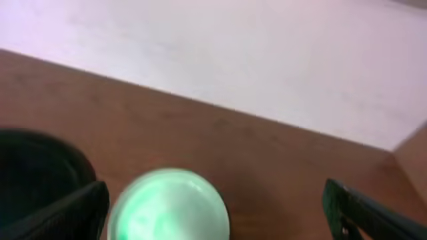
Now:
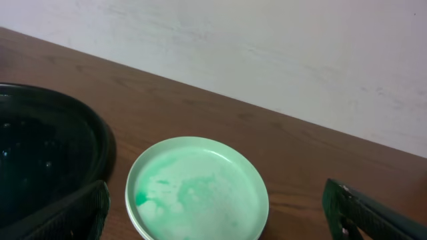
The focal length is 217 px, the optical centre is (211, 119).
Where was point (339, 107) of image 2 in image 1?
[308, 109]
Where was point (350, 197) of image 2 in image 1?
on the gripper
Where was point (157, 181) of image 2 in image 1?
[136, 219]
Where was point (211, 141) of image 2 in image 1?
[182, 171]
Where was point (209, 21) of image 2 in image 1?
[178, 34]
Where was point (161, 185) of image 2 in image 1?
[140, 222]
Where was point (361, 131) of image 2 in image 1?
[327, 128]
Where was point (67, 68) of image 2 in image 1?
[39, 90]
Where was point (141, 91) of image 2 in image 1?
[117, 109]
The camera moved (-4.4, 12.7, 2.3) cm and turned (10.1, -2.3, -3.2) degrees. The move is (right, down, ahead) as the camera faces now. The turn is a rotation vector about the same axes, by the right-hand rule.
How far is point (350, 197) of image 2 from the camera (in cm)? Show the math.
Match in image 1: it moves with the camera, so can't triangulate
Estimated depth ≈ 7.7 cm
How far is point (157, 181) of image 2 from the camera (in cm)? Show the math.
Match in image 1: (136, 219)
Lens distortion: small
With the camera's turn undone = (136, 219) rotated by (-10.1, 2.3, 3.2) degrees = (131, 263)
Shift in y = 263 - 181 = 82 px
Pixels from centre = 263 - 119 = 144 px
Depth = (focal length × move down - pixels from centre × move ahead) / shift = (217 × 12.7 - 144 × 2.3) / 82 = (2755.9 - 331.2) / 82 = 2424.7 / 82 = 29.6 cm
